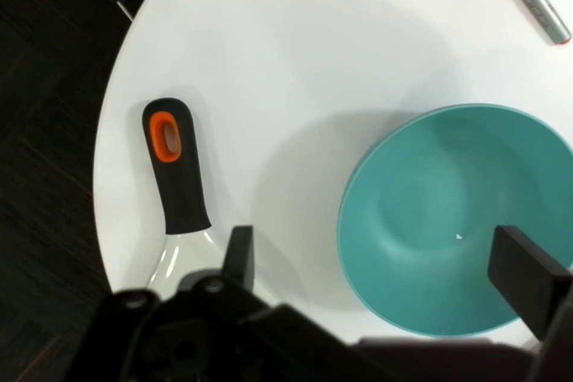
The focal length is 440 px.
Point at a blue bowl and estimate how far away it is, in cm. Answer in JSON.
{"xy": [475, 170], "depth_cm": 37.0}
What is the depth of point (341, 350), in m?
0.09
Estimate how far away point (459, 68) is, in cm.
34.8
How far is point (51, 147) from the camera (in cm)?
109.3
